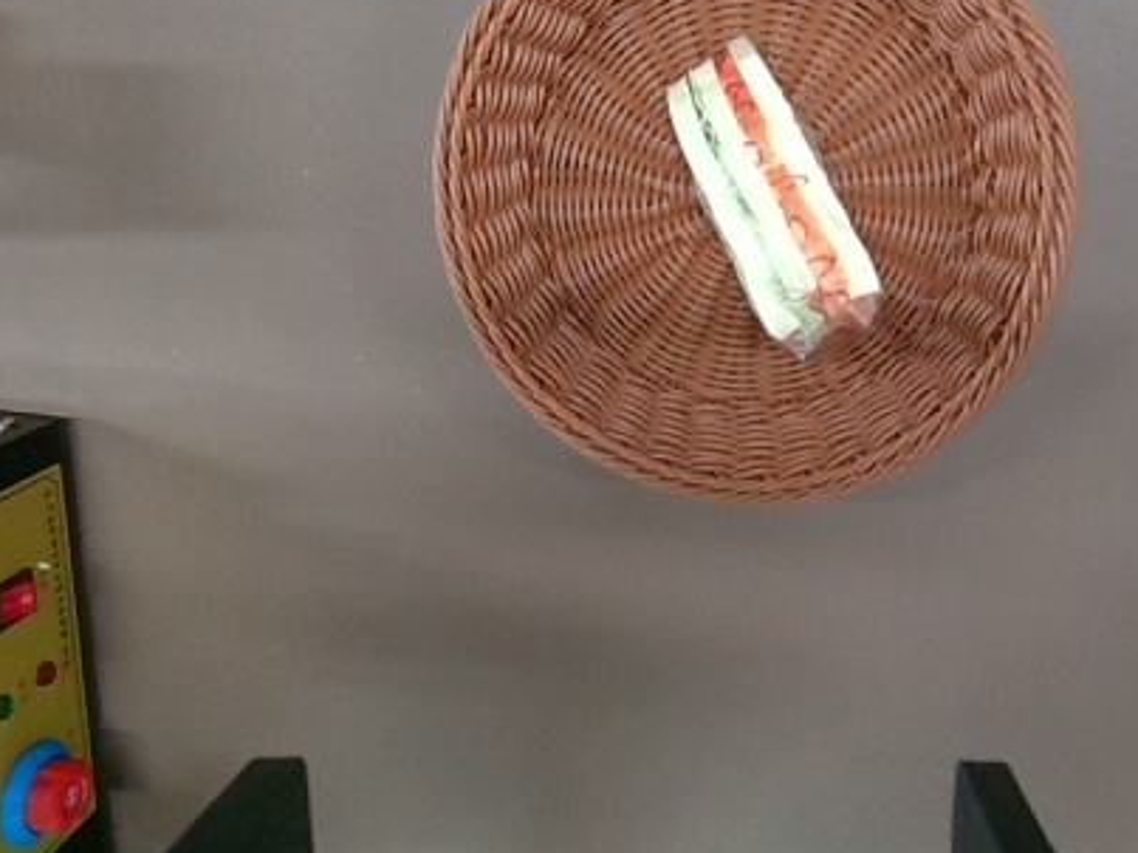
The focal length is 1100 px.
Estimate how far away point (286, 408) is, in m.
0.607
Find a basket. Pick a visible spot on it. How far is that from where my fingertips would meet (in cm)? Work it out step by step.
Where the fingertips would meet: pixel (641, 778), depth ≈ 16.3 cm
Basket: pixel (913, 57), depth ≈ 51.6 cm
Forward = object depth - fingertip depth = 51.6 - 16.3 = 35.3 cm
Right of the fingertips ≈ 10.2 cm
Down from the fingertips ≈ -22.7 cm
Straight-line distance = sqrt(forward^2 + right^2 + down^2) = sqrt(35.3^2 + 10.2^2 + (-22.7)^2) = 43.2 cm
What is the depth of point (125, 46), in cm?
55.5
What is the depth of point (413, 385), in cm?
59.6
